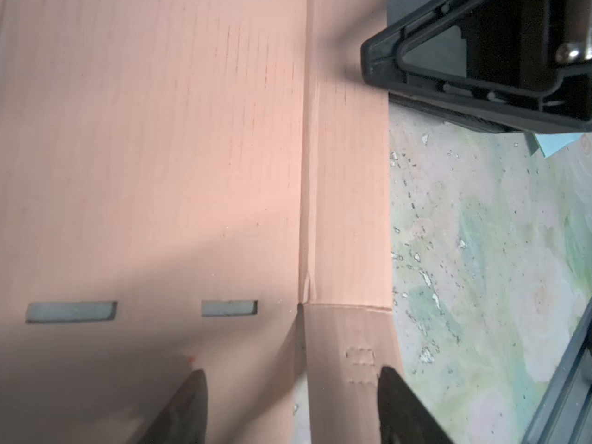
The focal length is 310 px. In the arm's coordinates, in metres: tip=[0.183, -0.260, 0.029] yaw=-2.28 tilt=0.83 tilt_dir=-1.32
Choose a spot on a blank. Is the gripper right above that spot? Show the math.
Blank: pixel (146, 139)
Spot straight below the gripper: (258, 367)
Error right in the picture ≈ -0.041 m
Error up in the picture ≈ 0.070 m
Picture right, in the arm's axes = (cos(yaw), sin(yaw)) = (cos(-2.28), sin(-2.28)) = (-0.651, -0.759)
Picture up, in the arm's axes = (-sin(yaw), cos(yaw)) = (0.759, -0.651)
Move = error right × picture right + error up × picture up = -0.041 × (-0.651, -0.759) + 0.070 × (0.759, -0.651) = (0.080, -0.014) m
New position = tip + move = (0.183, -0.260) + (0.080, -0.014) = (0.263, -0.274) m
Length of the move = √(0.080² + (-0.014)²) = 0.081 m
Lined up (within 0.02 m)? 0.081 ≥ 0.02, so no
